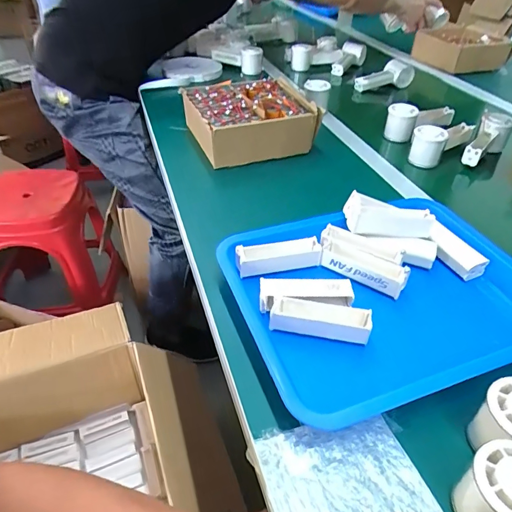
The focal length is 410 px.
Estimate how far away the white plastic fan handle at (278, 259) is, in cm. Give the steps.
Edge pixels: (235, 262), (321, 252)
Physical span: about 10.5 cm
Apparent span = sqrt((321 - 235)^2 + (262 - 252)^2) = 87 px
Distance = focal length * physical span / apparent span = 410 * 10.5 / 87 = 49.5 cm
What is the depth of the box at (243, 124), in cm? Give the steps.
Edge pixels: (191, 133), (322, 110)
Physical span: about 25.1 cm
Apparent span = sqrt((322 - 191)^2 + (133 - 110)^2) = 133 px
Distance = focal length * physical span / apparent span = 410 * 25.1 / 133 = 77.4 cm
